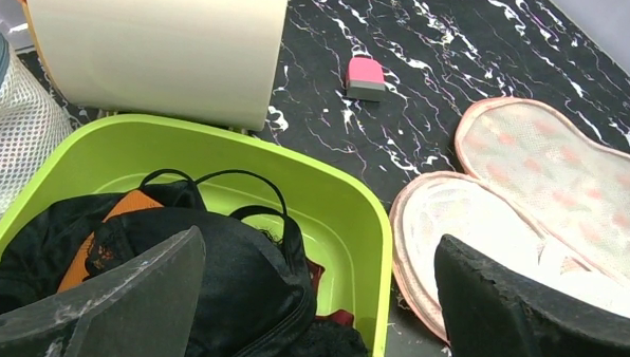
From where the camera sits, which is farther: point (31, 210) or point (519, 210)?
point (519, 210)

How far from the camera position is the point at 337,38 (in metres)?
0.59

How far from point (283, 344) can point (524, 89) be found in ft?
1.65

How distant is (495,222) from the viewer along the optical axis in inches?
18.48

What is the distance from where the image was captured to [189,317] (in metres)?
0.14

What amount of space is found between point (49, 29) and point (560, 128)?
1.844 feet

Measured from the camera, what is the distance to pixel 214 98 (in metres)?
0.36

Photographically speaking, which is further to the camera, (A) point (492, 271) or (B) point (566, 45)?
(B) point (566, 45)

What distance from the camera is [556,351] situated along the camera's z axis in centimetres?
7.0

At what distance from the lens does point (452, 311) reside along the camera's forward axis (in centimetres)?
12.5

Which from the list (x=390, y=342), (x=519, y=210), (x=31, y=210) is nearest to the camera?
(x=31, y=210)

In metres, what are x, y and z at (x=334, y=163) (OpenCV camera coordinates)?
(0.021, -0.016, 0.490)

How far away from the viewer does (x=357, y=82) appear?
53.2 centimetres

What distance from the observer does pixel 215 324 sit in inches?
10.09

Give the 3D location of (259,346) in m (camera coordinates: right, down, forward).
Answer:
(-0.033, 0.101, 0.271)

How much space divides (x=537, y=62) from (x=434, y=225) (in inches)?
13.87

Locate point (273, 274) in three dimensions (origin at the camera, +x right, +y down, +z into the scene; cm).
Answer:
(-2.6, 6.0, 28.7)

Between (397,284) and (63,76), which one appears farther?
(397,284)

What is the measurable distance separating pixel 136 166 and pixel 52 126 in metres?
0.08

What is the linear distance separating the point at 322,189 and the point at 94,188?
194 millimetres

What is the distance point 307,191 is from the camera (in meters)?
0.41

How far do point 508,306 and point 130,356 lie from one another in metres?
0.08

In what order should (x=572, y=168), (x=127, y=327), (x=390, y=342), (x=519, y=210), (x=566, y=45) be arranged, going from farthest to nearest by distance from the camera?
(x=566, y=45) > (x=572, y=168) > (x=519, y=210) > (x=390, y=342) > (x=127, y=327)
